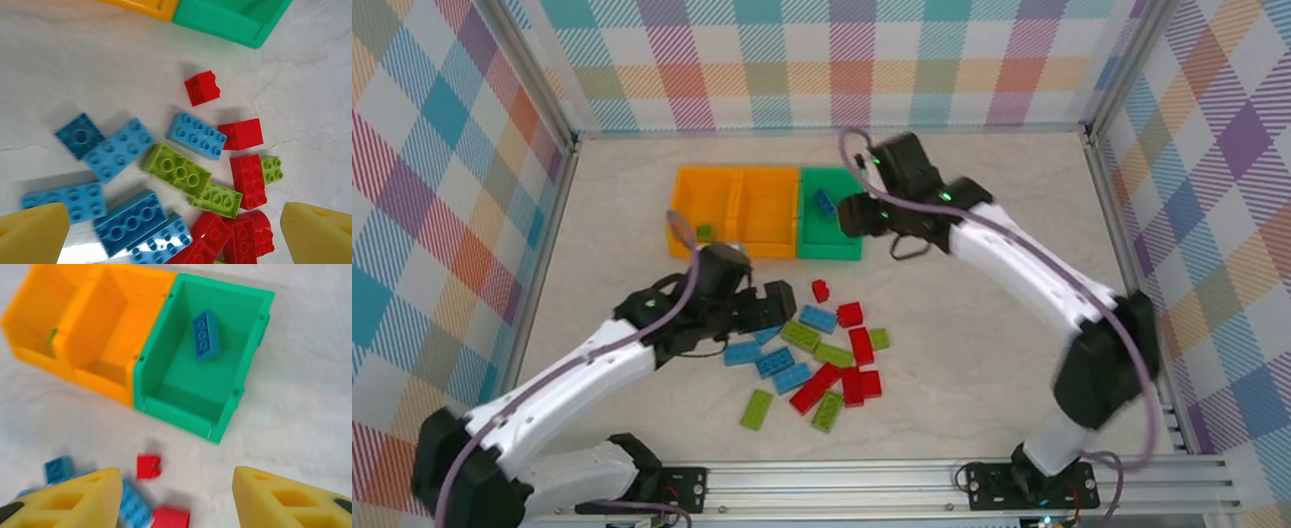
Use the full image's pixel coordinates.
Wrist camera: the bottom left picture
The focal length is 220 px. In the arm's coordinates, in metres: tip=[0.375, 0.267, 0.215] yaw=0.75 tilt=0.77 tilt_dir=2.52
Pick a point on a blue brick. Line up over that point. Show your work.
Blue brick: pixel (205, 335)
Where the gripper would land: (205, 466)
Offset right in the image ≈ 0.010 m
Offset up in the image ≈ 0.171 m
Image right, in the arm's axes = (cos(yaw), sin(yaw)) = (cos(0.75), sin(0.75)) = (0.732, 0.682)
Image up, in the arm's axes = (-sin(yaw), cos(yaw)) = (-0.682, 0.732)
Move = offset right * image right + offset up * image up = 0.010 * (0.732, 0.682) + 0.171 * (-0.682, 0.732) = (-0.109, 0.132) m
New position = tip + move = (0.375, 0.267) + (-0.109, 0.132) = (0.266, 0.399) m
Length of the move = sqrt((-0.109)^2 + 0.132^2) = 0.171 m
Lined up before moving (within 0.02 m)? 0.171 >= 0.02, so no
